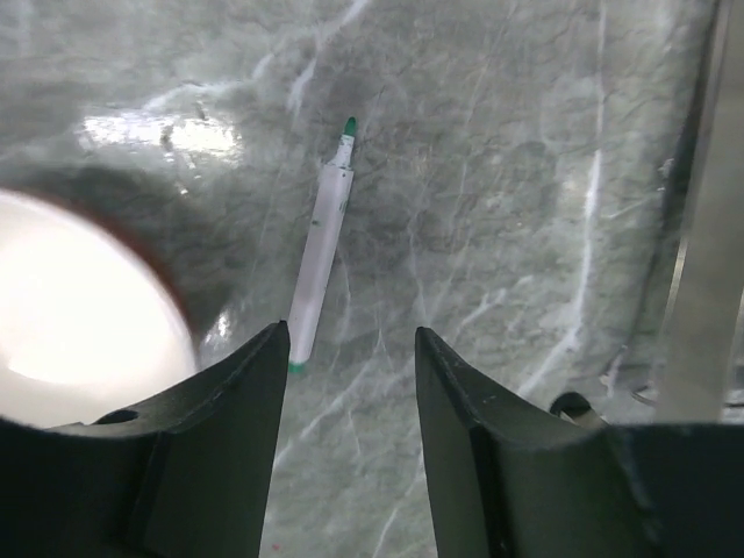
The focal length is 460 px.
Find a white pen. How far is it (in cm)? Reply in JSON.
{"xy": [334, 185], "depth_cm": 18.6}
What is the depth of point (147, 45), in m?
0.164
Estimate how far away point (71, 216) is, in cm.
12.0
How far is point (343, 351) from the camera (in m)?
0.217
